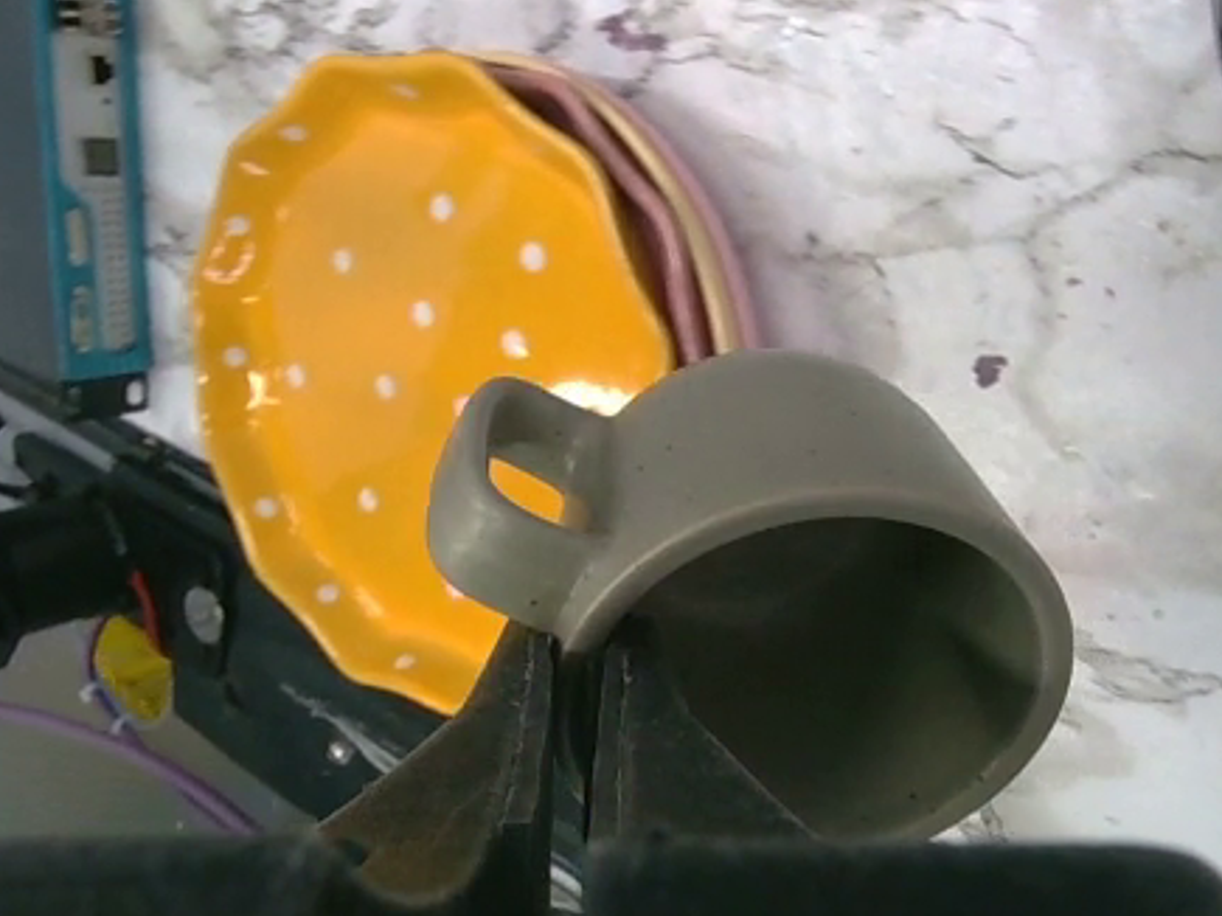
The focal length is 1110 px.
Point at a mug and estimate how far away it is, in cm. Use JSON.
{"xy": [852, 611], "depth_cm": 17.6}
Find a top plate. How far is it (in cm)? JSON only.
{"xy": [411, 245], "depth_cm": 32.9}
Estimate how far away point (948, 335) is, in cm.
28.9
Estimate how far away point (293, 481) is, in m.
0.384
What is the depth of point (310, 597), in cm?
37.7
